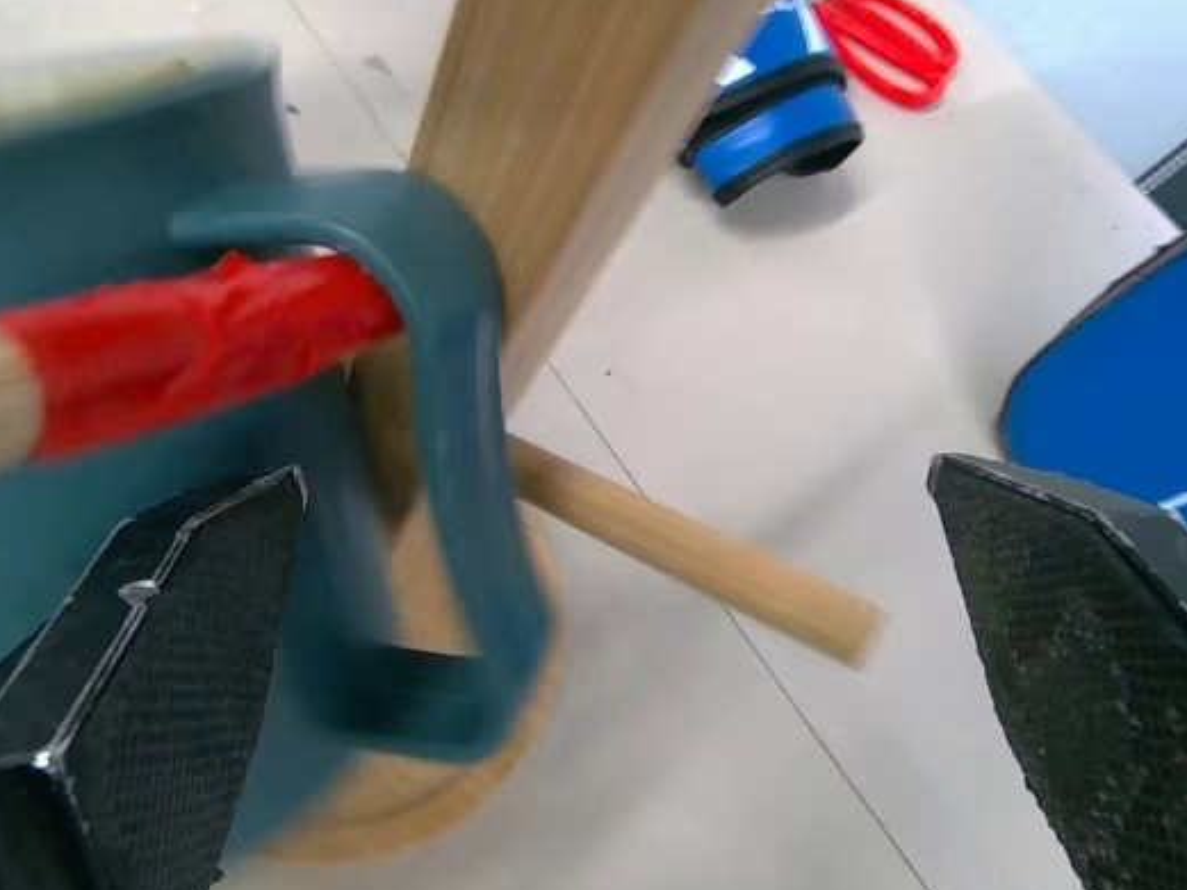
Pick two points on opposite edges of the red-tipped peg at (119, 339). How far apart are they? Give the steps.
True size ≈ 1.2 cm
Edge pixels: (106, 287), (144, 433)
Apparent size = √((144 - 106)² + (433 - 287)²) = 151 px
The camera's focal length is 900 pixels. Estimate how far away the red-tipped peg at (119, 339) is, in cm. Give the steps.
Distance = focal length · true size / apparent size = 900 · 1.2 / 151 = 7.2 cm
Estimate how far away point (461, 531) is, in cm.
10.5
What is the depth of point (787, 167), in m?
0.342
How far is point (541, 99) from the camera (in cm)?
9.6
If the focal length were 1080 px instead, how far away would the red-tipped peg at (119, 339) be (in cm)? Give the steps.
Distance = focal length · true size / apparent size = 1080 · 1.2 / 151 = 8.6 cm
